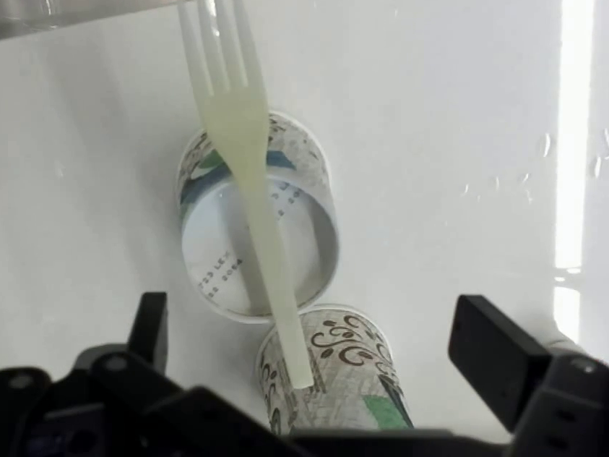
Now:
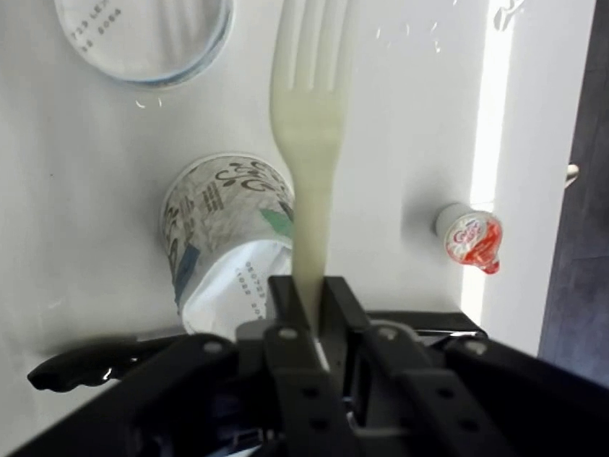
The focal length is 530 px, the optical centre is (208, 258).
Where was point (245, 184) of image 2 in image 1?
[343, 356]
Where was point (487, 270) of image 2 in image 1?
hidden
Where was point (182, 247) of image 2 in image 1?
[286, 424]
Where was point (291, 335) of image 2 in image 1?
on the gripper
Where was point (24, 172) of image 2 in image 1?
hidden
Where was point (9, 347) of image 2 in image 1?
out of view
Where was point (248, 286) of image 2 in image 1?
out of view
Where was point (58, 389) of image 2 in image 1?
out of view
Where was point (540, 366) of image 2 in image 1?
on the gripper
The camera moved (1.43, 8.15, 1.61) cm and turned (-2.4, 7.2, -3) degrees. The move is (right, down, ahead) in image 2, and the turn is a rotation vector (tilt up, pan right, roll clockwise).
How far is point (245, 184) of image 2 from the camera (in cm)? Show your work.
Same point in image 1: (343, 356)
Lens distortion: small
With the camera's turn undone = (343, 356) rotated by (2.4, -7.2, 3) degrees = (269, 336)
Parallax in y = 336 - 184 = 152 px
Pixels from centre = 336 - 258 = 78 px
Depth = (focal length · move down - pixels from centre · move ahead) / parallax = (530 · 8.15 - 78 · 1.61) / 152 = (4319.5 - 125.58) / 152 = 4193.92 / 152 = 27.6 cm
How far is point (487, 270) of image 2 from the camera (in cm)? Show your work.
Same point in image 1: hidden, so can't triangulate
Estimated depth ≈ 32.4 cm
